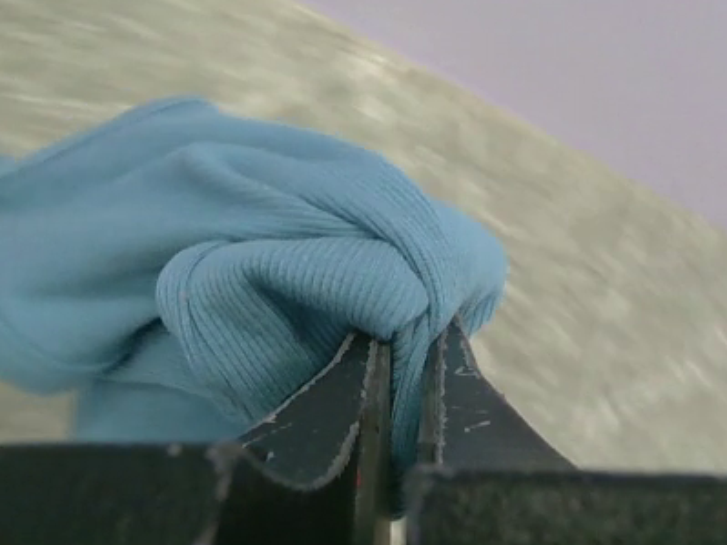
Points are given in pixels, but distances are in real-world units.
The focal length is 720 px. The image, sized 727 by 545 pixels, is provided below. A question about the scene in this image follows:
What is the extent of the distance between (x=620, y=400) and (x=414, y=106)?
343 millimetres

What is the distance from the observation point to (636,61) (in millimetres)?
615

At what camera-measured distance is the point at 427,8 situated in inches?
24.43

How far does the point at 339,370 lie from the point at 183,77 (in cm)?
51.3

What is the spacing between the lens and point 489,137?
0.695 metres

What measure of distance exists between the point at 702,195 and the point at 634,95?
19.1 cm

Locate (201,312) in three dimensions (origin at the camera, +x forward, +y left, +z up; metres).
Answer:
(0.144, 0.031, -0.008)

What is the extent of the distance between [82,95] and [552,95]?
0.417m

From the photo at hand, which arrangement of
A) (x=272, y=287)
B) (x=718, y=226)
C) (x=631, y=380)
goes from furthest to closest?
(x=718, y=226)
(x=631, y=380)
(x=272, y=287)

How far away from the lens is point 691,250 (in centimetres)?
77.9

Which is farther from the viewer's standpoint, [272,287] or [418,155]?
[418,155]

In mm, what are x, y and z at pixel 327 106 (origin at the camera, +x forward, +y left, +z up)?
(623, 31, 145)

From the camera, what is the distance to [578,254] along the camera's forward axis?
27.62 inches

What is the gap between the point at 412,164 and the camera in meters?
0.644

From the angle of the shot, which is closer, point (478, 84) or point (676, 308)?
point (478, 84)

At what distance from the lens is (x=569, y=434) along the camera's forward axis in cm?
61.9

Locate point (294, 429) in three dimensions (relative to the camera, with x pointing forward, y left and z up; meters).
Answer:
(0.087, 0.008, -0.018)

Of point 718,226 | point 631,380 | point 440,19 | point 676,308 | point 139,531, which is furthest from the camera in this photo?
point 718,226

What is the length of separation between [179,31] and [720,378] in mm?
635

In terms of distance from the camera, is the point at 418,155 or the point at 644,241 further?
the point at 644,241

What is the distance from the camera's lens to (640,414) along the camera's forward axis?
0.673 metres

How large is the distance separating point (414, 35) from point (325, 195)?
1.813ft

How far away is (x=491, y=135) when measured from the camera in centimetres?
69.6
